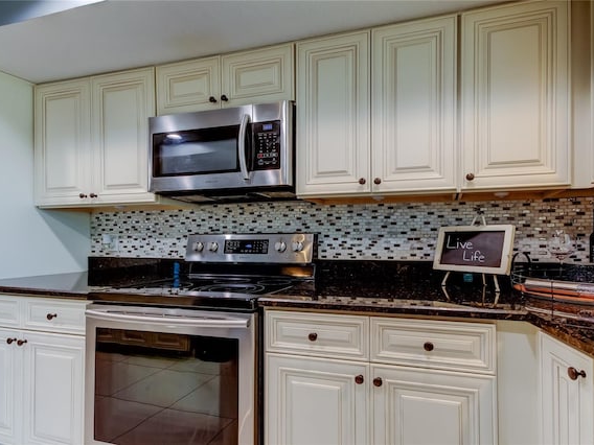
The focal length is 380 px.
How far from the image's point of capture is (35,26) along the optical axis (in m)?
1.65

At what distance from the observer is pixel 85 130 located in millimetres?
2172

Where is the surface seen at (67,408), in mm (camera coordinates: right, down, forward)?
(-1064, 865, 1750)

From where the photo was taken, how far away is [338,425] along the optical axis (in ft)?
4.56

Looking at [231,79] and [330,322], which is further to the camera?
[231,79]

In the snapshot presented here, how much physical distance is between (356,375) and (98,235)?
6.61 ft

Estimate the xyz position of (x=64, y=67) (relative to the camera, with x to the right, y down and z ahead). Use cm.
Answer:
(-126, -84, 205)

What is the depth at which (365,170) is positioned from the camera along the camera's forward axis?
169cm

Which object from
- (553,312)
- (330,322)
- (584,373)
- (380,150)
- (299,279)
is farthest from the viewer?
(299,279)

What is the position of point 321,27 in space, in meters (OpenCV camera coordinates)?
(0.11, -0.87, 1.69)

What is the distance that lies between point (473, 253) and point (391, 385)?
2.14 ft

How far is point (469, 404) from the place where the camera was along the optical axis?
1262 mm

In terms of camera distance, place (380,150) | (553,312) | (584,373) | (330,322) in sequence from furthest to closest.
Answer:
1. (380,150)
2. (330,322)
3. (553,312)
4. (584,373)

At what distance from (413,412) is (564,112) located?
49.0 inches

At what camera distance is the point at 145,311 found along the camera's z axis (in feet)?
5.29

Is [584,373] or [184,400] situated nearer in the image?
[584,373]

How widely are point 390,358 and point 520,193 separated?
0.93 m

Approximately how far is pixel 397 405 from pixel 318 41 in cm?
157

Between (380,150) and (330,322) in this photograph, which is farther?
(380,150)

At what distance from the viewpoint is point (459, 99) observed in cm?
157

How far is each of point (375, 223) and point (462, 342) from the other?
827 millimetres

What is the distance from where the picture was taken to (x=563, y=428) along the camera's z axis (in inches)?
42.6

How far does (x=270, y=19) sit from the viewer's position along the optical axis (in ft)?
5.29
